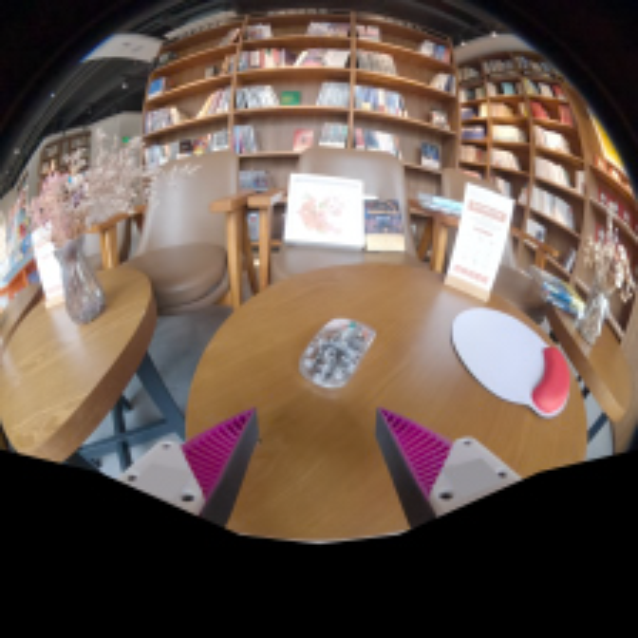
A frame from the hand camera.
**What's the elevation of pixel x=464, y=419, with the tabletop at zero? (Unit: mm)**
0

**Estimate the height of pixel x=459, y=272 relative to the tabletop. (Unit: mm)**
31

